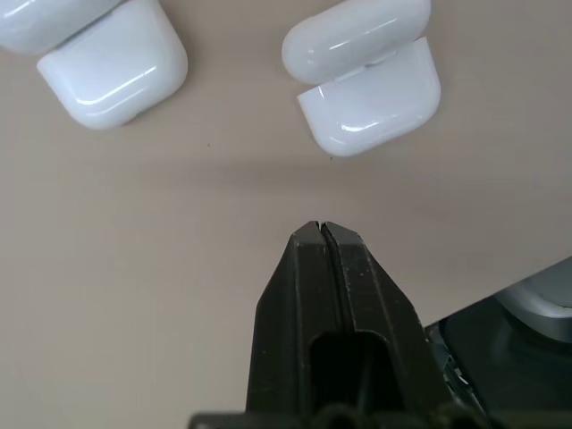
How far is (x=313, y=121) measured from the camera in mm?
126

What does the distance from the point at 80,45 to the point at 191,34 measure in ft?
0.122

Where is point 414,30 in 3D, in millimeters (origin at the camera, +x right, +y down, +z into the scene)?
(39, -56, 107)

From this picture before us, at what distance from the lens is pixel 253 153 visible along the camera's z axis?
138mm

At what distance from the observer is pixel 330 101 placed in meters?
0.120

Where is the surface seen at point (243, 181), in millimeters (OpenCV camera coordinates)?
(-17, -13, 142)

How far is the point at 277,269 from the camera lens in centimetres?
7.6

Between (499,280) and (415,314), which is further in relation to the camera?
(499,280)

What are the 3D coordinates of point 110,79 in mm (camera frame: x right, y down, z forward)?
(-59, -45, 116)

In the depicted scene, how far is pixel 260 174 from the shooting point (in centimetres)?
14.1

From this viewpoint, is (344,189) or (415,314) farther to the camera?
(344,189)

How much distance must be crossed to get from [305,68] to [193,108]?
4.7 cm

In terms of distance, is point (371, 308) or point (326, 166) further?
point (326, 166)

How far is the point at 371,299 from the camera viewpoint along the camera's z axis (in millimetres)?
65

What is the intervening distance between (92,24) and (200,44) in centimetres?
3.5

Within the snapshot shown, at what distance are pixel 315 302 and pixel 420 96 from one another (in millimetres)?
88

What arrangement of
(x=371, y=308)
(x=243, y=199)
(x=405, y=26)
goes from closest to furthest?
1. (x=371, y=308)
2. (x=405, y=26)
3. (x=243, y=199)

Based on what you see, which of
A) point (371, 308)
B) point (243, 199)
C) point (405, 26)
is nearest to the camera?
point (371, 308)

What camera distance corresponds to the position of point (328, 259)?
0.244ft

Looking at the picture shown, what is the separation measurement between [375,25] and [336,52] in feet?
0.044

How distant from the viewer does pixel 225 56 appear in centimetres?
12.9

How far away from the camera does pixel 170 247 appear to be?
0.154 meters

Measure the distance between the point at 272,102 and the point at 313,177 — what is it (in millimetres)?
33
